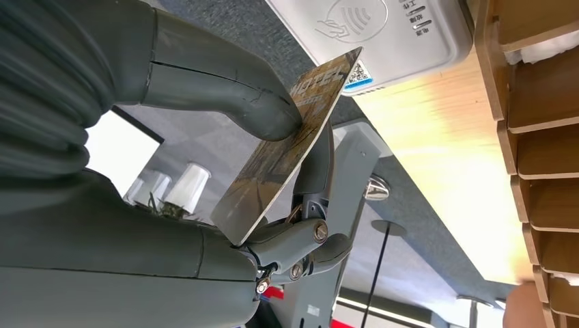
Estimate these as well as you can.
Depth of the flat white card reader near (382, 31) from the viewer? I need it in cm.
15.9 centimeters

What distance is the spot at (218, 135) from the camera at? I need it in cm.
211.8 centimeters

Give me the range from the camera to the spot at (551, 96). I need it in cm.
11.0 centimeters

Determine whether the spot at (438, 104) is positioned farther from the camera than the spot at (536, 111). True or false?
true

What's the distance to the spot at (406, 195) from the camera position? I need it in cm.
189.6 centimeters

